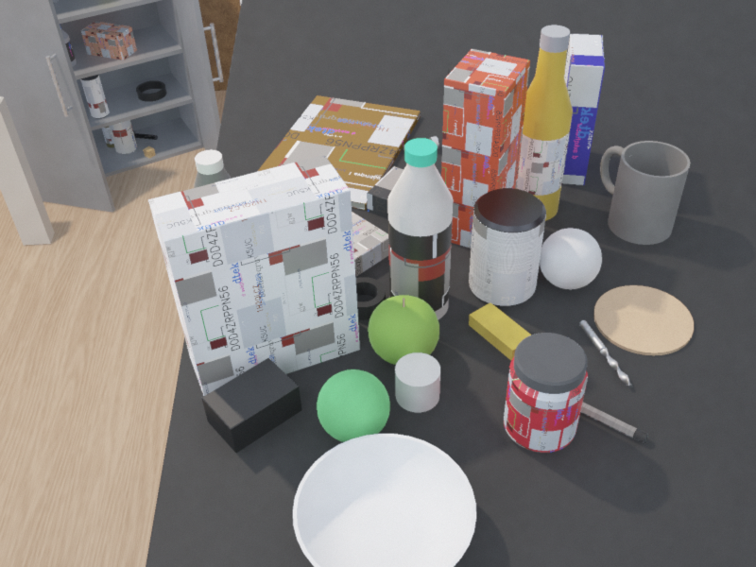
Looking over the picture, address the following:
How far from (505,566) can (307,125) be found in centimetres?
70.4

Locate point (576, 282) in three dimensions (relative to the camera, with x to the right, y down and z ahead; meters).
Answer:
(0.212, -0.002, 0.865)

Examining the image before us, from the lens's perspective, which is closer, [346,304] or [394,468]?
[394,468]

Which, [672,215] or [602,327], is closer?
[602,327]

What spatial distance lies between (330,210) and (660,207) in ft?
1.369

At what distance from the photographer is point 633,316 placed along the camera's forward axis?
0.860 metres

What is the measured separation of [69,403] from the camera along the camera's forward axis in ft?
6.126

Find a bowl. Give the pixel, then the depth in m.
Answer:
(385, 506), 0.696 m

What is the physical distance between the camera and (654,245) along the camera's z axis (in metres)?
0.952

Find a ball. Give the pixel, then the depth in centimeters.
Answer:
[352,405], 70.8 centimeters

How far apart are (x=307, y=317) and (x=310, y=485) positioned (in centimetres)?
16.8

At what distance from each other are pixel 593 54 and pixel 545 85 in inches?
4.56

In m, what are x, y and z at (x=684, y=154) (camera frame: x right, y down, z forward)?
(0.349, -0.147, 0.923)

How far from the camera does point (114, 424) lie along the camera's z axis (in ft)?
5.960

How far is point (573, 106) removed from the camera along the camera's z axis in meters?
0.973

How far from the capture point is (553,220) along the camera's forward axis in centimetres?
99.2

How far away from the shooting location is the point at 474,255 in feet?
2.818

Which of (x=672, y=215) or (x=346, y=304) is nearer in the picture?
(x=346, y=304)

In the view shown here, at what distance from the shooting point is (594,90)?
0.955 meters
